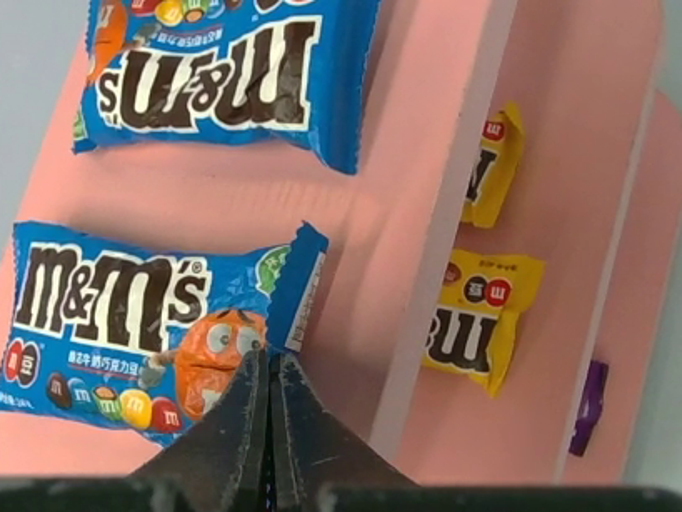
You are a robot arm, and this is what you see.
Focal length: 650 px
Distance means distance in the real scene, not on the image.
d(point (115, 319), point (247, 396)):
0.07 metres
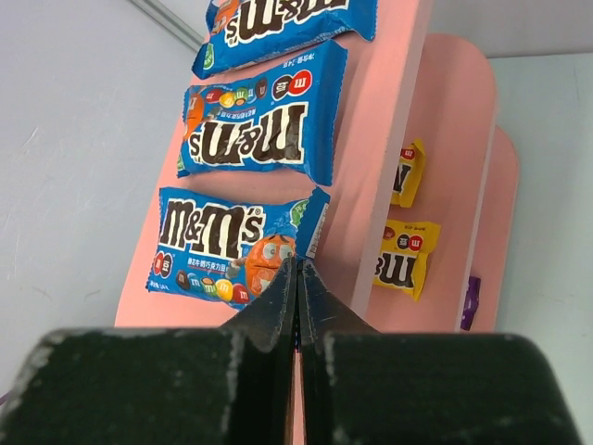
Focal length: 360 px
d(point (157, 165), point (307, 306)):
0.82 metres
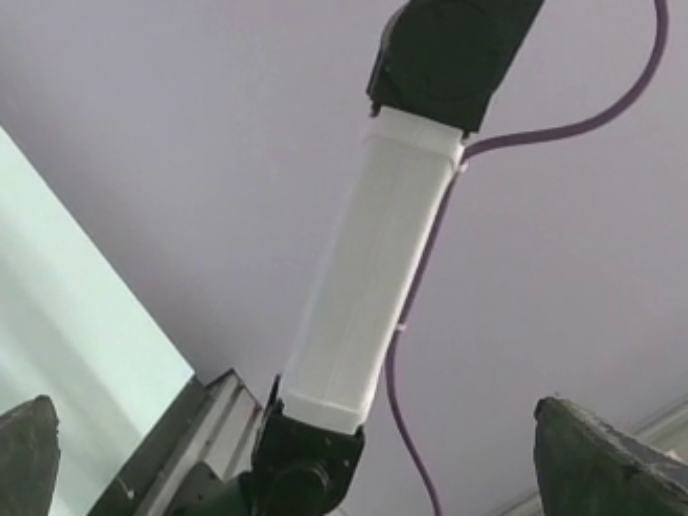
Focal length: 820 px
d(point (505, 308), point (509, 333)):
0.03 metres
